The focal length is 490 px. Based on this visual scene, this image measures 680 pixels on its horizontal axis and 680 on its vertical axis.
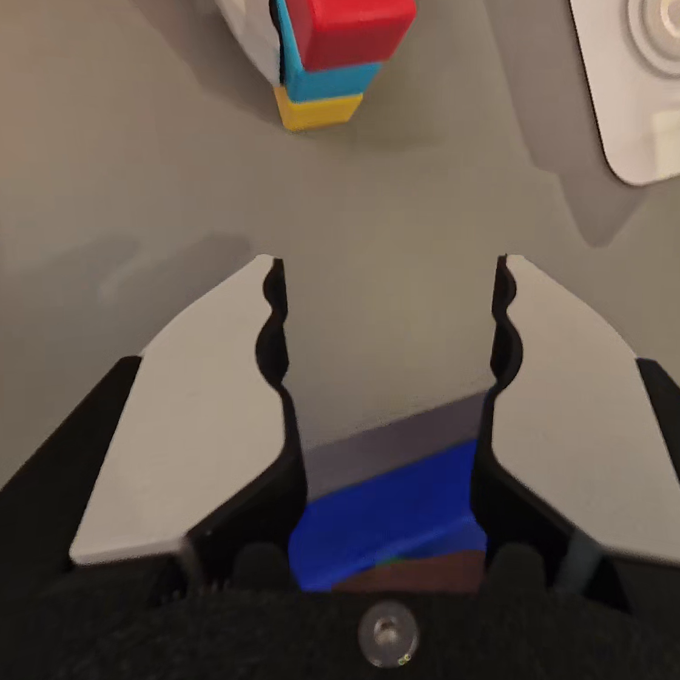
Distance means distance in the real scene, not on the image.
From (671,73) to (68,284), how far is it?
431mm

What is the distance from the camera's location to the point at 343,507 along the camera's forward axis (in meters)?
0.293

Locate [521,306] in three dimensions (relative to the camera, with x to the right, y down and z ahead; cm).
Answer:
(3.9, -0.7, 10.0)

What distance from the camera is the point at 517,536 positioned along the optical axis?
72 millimetres

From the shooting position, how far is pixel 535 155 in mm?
322

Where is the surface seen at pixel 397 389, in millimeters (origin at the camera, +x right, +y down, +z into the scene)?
(40, 31, 324)

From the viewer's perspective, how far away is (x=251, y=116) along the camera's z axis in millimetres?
288

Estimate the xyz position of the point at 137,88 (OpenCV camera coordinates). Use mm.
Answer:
(-111, -142, 276)

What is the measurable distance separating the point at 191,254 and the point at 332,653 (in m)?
0.267

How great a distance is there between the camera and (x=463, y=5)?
0.986 feet

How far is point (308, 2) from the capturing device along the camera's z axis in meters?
0.170

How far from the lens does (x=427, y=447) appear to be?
332 mm

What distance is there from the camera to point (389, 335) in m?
0.319

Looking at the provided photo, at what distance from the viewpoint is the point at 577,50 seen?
318 mm
